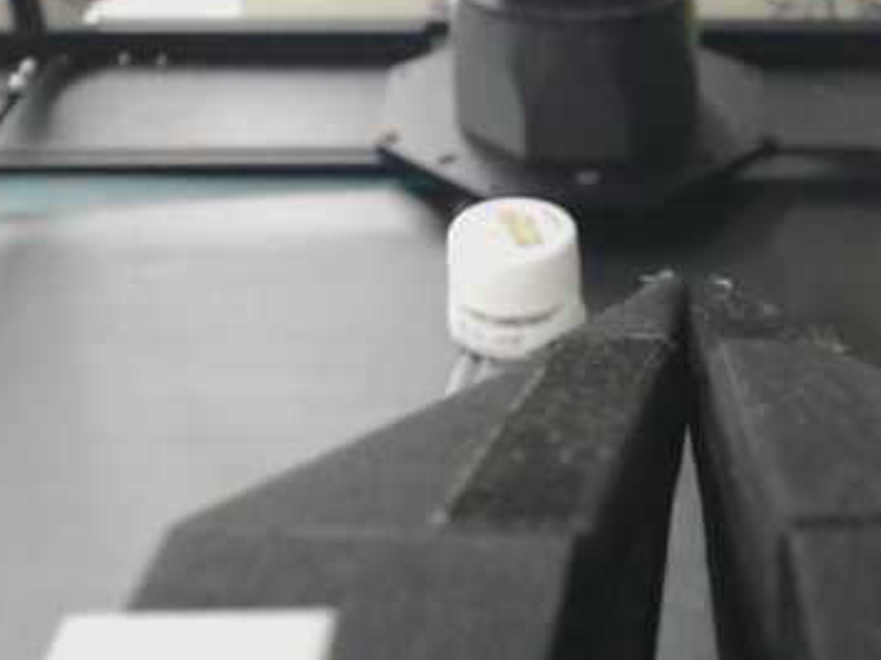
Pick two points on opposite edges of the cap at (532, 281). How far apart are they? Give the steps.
Actual size ~ 3.1 cm
Edge pixels: (446, 281), (581, 281)
Size in the image = 581 - 446 = 135 px
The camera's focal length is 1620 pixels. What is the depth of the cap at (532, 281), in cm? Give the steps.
Depth = focal length * actual size / size in the image = 1620 * 3.1 / 135 = 37.2 cm
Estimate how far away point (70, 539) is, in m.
0.580
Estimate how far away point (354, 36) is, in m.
0.965
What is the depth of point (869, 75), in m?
0.949
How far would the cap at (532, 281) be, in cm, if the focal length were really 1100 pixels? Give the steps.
Depth = focal length * actual size / size in the image = 1100 * 3.1 / 135 = 25.3 cm
